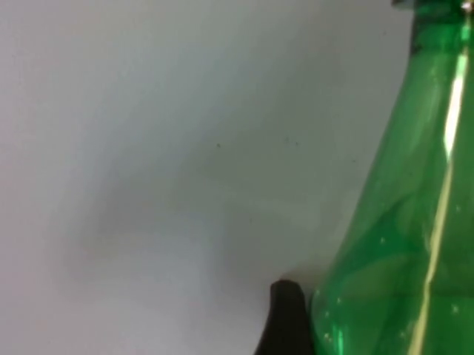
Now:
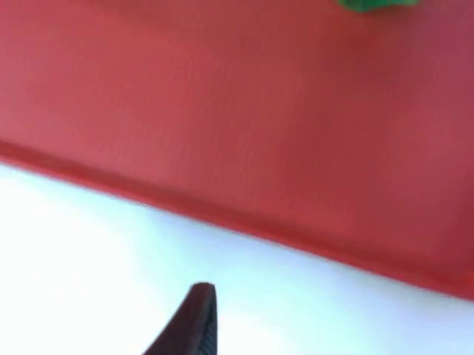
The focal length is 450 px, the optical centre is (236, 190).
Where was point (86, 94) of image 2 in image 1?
out of view
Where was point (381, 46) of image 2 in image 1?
out of view
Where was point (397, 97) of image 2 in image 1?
out of view
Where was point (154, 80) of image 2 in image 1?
out of view
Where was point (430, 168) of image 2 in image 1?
out of view
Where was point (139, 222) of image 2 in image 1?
out of view
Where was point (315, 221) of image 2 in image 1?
out of view
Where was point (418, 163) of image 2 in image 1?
out of view
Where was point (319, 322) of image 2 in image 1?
out of view
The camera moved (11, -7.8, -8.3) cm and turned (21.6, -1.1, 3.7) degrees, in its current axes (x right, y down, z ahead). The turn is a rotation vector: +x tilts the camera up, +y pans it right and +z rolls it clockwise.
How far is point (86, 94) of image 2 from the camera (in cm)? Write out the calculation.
Same point in image 1: out of view, so can't triangulate
Depth: about 20.3 cm
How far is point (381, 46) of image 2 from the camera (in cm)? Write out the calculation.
Same point in image 1: out of view, so can't triangulate
Depth: about 20.6 cm
